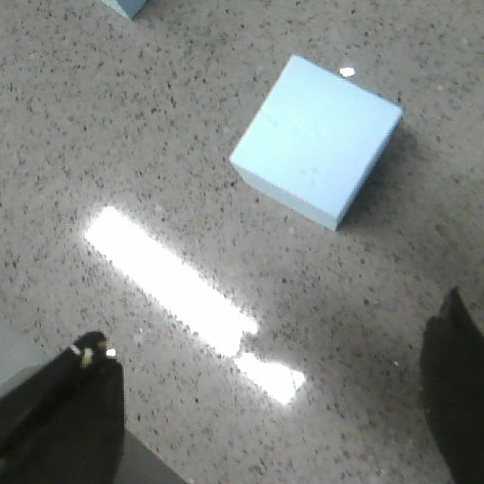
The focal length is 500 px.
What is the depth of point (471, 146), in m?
0.283
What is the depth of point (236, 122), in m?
0.301
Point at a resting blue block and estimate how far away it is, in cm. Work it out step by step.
Pixel: (308, 150)
Endpoints: (260, 110), (370, 171)
Apparent size = sqrt((370 - 260)^2 + (171 - 110)^2) = 126 px
Real size: about 5.8 cm
Distance from the camera = focal length * real size / apparent size = 500 * 5.8 / 126 = 23.0 cm
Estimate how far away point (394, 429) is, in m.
0.271
